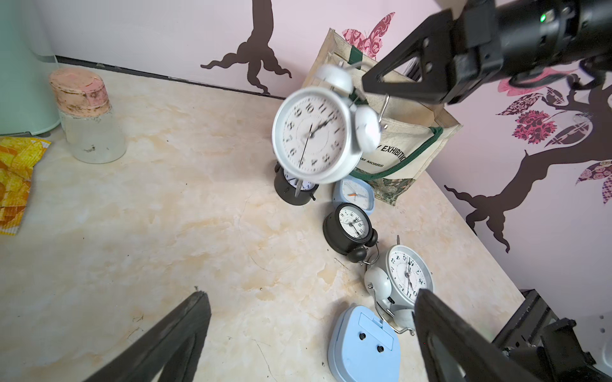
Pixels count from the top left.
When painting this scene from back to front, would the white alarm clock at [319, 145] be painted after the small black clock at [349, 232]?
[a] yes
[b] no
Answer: [a]
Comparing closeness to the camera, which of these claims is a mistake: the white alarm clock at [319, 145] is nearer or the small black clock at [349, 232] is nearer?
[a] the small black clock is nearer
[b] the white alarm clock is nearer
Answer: [a]
